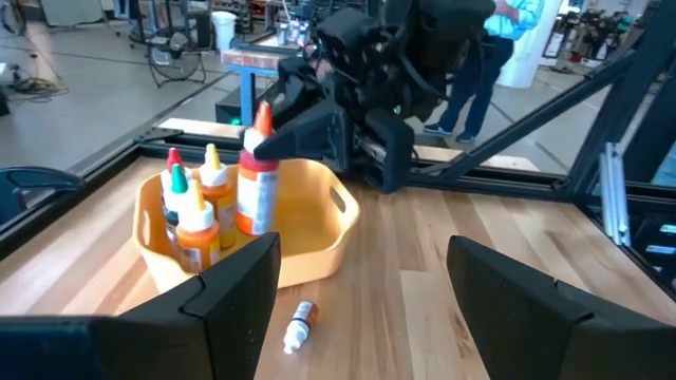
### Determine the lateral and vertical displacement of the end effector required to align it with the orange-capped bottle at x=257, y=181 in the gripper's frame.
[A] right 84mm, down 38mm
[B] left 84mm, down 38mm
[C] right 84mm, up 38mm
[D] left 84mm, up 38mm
[B]

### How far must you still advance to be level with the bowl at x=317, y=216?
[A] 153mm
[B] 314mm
[B]

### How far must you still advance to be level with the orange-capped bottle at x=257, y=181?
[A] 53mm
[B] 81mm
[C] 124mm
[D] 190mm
[D]

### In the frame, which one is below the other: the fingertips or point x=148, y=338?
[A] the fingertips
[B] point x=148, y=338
[B]

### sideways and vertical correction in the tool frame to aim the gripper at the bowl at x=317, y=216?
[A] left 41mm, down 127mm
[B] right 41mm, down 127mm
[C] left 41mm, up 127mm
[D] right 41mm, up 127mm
[A]

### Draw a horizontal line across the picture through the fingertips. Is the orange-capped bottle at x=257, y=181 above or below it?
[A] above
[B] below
[A]

